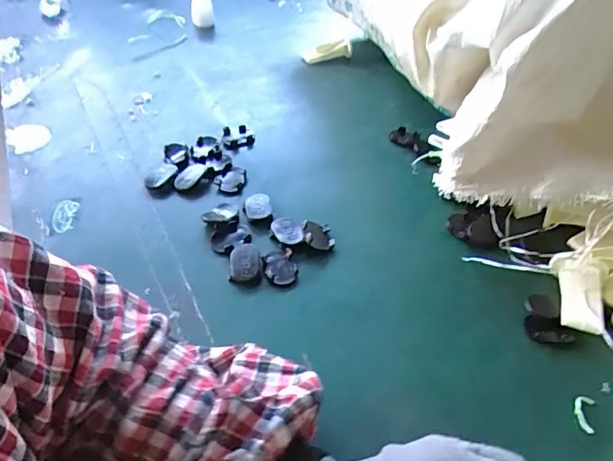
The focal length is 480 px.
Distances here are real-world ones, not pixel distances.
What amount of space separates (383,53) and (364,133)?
0.527 feet

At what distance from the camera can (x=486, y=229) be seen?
51.0 centimetres

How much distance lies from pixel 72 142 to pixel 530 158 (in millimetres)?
538

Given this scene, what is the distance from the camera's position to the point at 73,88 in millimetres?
721

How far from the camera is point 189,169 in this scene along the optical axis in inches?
22.46

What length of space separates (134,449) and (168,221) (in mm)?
270

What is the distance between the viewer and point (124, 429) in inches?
11.54

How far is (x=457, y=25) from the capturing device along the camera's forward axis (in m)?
0.475

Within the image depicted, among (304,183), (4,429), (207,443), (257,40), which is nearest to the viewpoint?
(4,429)

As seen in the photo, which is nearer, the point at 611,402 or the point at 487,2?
the point at 611,402

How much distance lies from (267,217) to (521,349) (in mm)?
279

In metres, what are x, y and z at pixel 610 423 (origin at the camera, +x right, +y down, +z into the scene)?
(0.235, 0.149, 0.367)

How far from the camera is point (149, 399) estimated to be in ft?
1.004

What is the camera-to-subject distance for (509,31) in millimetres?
403

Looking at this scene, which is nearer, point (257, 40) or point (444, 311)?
point (444, 311)

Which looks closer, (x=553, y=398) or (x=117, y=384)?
(x=117, y=384)

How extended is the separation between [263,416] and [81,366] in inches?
4.53

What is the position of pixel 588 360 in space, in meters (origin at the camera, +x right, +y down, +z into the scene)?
(0.239, 0.110, 0.404)

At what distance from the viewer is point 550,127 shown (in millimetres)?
437

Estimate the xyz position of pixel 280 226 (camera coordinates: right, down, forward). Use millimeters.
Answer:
(-28, -4, 507)

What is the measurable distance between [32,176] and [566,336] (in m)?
0.594

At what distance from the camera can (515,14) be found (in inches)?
15.71

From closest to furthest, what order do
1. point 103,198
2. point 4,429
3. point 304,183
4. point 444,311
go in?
point 4,429 < point 444,311 < point 103,198 < point 304,183
